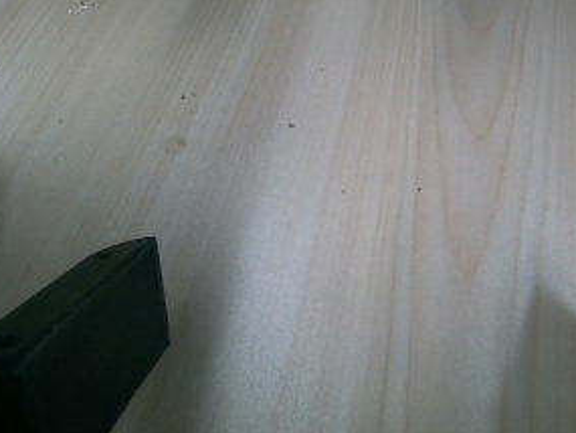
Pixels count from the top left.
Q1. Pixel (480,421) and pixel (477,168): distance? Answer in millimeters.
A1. Straight-line distance, pixel (480,421) to pixel (477,168): 63 millimeters.

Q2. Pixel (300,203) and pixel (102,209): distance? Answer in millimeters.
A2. Straight-line distance, pixel (300,203) to pixel (102,209): 50 millimeters.

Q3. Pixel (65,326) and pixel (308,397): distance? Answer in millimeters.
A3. Straight-line distance, pixel (65,326) to pixel (308,397): 49 millimeters.

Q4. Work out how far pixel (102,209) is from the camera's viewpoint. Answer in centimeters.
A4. In this image, the depth of pixel (102,209) is roughly 11.7 centimeters.

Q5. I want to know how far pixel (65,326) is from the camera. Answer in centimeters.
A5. Measured from the camera, pixel (65,326) is 6.4 centimeters away.

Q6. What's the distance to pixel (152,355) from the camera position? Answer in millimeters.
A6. Pixel (152,355) is at a depth of 87 millimeters.

